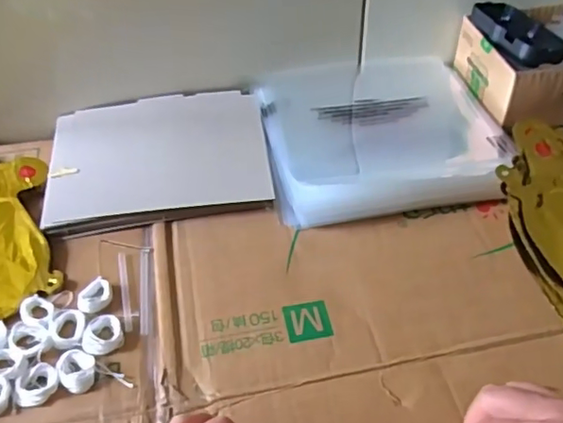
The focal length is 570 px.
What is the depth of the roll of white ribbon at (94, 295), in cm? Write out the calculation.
Opposite edges: (79, 309), (109, 283)
Physical size ≈ 3.2 cm
Size in pixels = √((109 − 79)² + (309 − 283)²) = 40 px
Distance = focal length × physical size ÷ size in pixels = 570 × 3.2 ÷ 40 = 45.6 cm
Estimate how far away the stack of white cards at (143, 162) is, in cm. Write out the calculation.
Opposite edges: (47, 175), (266, 144)
Physical size ≈ 21.5 cm
Size in pixels = √((266 − 47)² + (175 − 144)²) = 221 px
Distance = focal length × physical size ÷ size in pixels = 570 × 21.5 ÷ 221 = 55.5 cm
